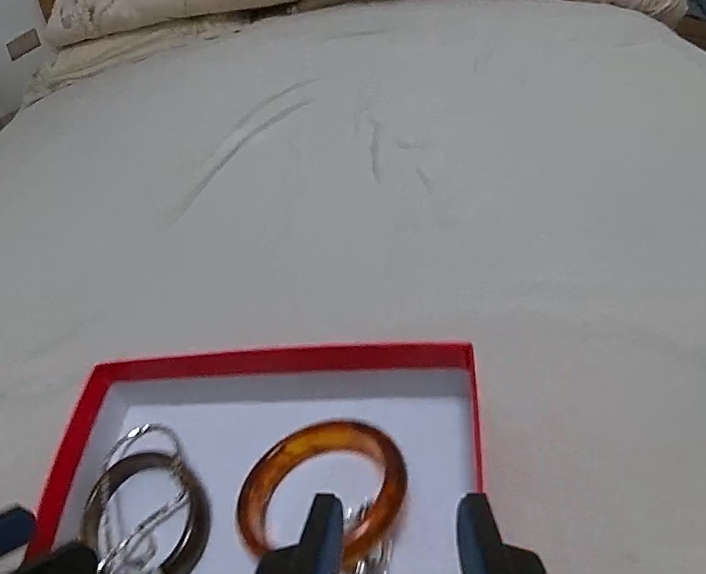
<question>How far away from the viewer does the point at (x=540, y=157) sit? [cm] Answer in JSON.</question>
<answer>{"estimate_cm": 40.0}</answer>
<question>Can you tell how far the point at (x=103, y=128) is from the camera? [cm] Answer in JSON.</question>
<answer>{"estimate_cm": 72.9}</answer>
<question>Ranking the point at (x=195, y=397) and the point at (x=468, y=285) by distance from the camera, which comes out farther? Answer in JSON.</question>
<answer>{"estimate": "point at (x=468, y=285)"}</answer>
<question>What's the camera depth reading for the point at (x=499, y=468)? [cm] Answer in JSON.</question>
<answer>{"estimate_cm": 20.4}</answer>
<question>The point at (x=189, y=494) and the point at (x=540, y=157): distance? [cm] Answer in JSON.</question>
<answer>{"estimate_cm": 36.4}</answer>
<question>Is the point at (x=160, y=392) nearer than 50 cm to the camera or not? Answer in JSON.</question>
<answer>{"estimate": true}</answer>
